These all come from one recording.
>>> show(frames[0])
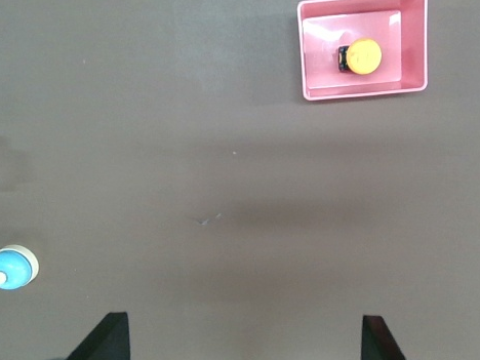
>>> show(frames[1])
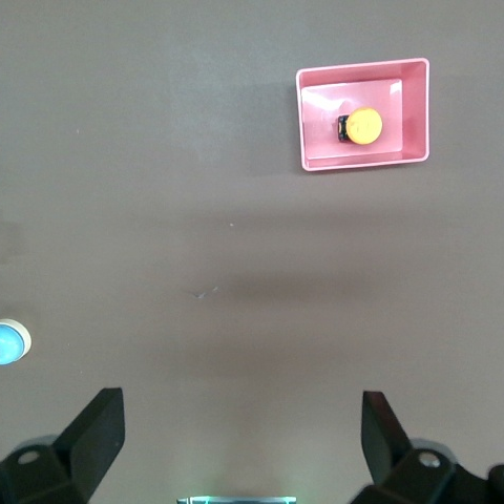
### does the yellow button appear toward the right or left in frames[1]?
Right.

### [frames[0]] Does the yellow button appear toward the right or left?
Right.

